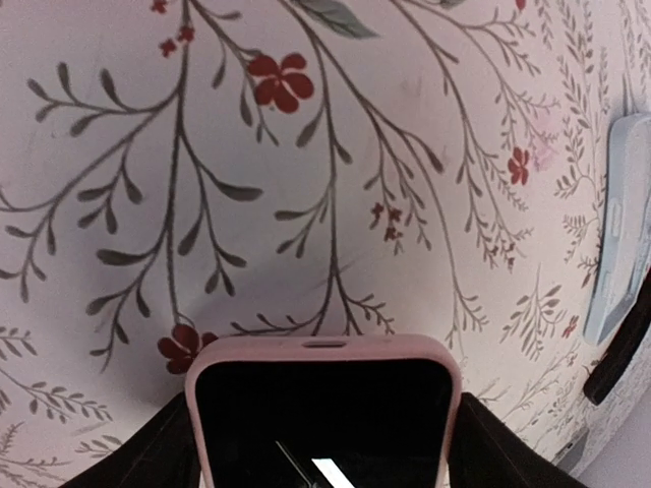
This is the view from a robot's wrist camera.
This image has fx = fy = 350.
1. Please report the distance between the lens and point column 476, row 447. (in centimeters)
Its depth is about 7.0 cm.
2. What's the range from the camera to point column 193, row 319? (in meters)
Roughly 0.087 m from the viewpoint.
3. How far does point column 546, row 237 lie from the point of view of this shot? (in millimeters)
About 132 mm from the camera.
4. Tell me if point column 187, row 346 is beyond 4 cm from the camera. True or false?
True.
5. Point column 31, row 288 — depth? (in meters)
Approximately 0.067 m.
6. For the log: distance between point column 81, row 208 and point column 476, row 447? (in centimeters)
Best guess: 11.2 cm.
